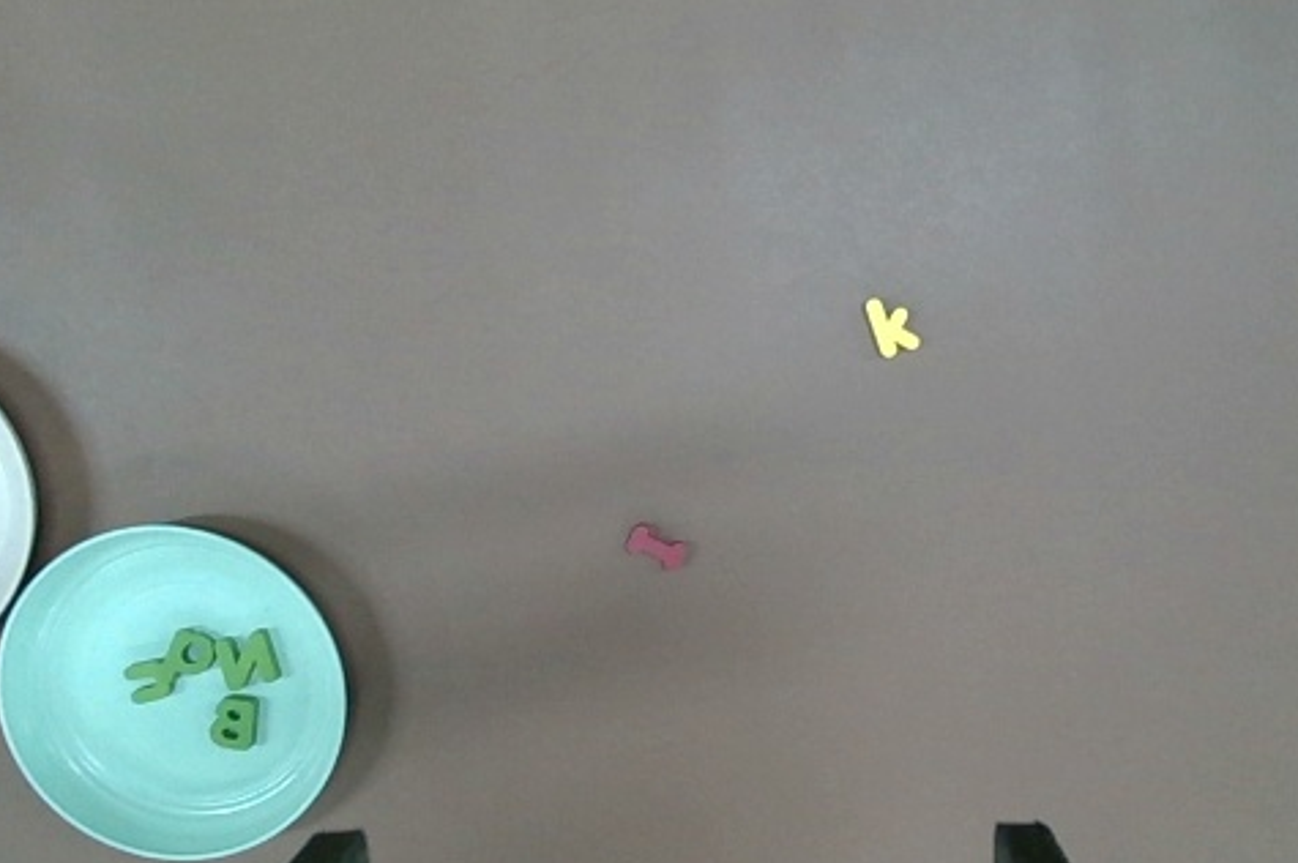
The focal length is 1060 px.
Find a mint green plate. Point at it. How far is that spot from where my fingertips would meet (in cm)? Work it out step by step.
Where the fingertips would meet: at (684, 842), depth ≈ 16.4 cm
Mint green plate: at (137, 774), depth ≈ 62.0 cm
Ahead = object depth − fingertip depth = 62.0 − 16.4 = 45.6 cm
Right of the fingertips ≈ -35.4 cm
Down from the fingertips ≈ 12.7 cm
Distance = √(ahead² + right² + down²) = √(45.6² + (-35.4)² + 12.7²) = 59.1 cm
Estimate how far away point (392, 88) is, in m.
0.572
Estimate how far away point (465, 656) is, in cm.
61.9
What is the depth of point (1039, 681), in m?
0.623
